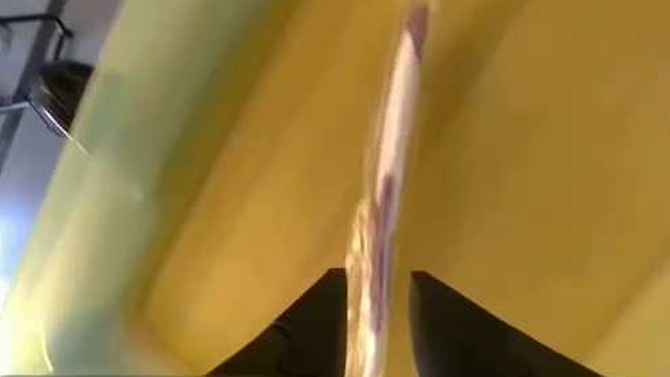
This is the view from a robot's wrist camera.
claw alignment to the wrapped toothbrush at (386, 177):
Right: 0.7 cm, up: 1.6 cm.
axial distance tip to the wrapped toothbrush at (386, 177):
5.8 cm.
